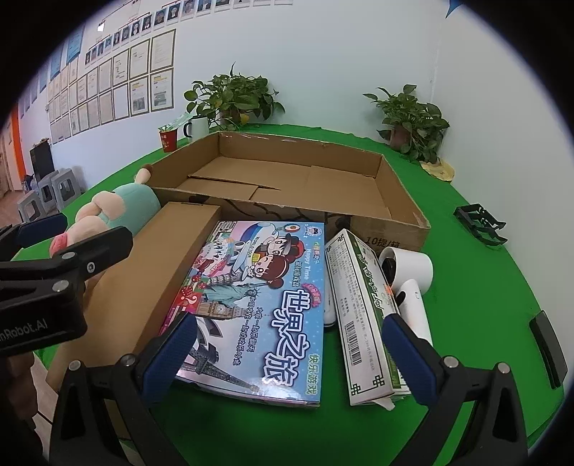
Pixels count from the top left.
Point (367, 115) — depth? I need it in inches. Digits only.
40.8
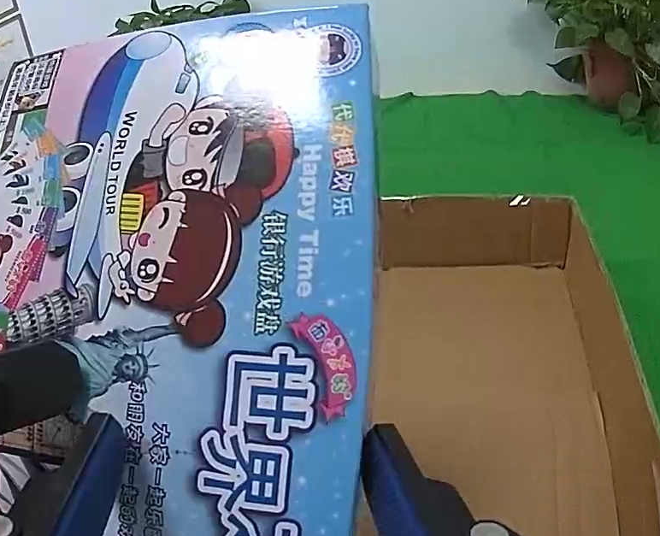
Point (627, 197) — depth? I need it in inches. Digits only.
23.6
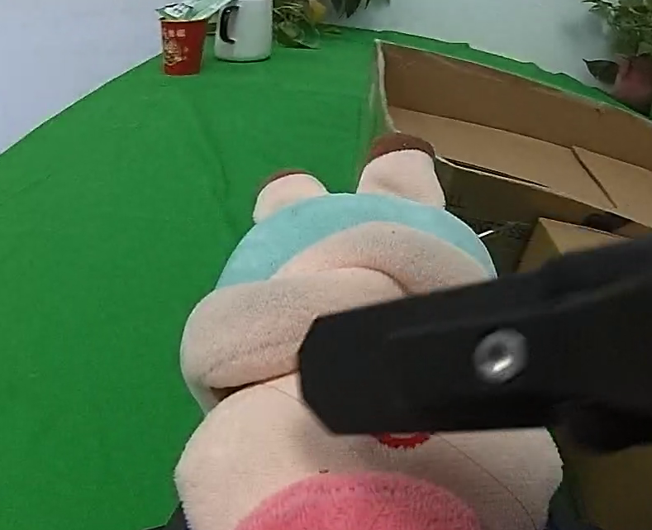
Point (26, 396) — depth? I need it in inches. Digits only.
8.4
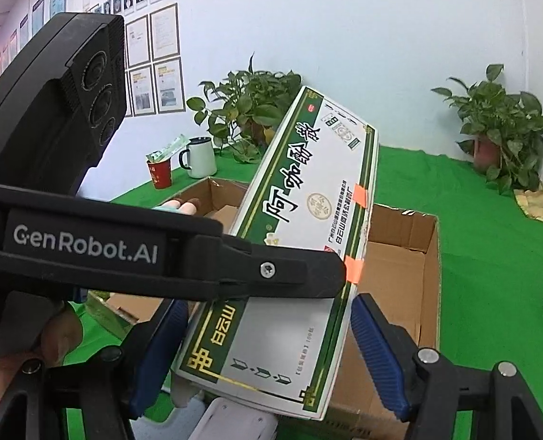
Point (197, 256) — depth? I need it in inches. Digits only.
2.7
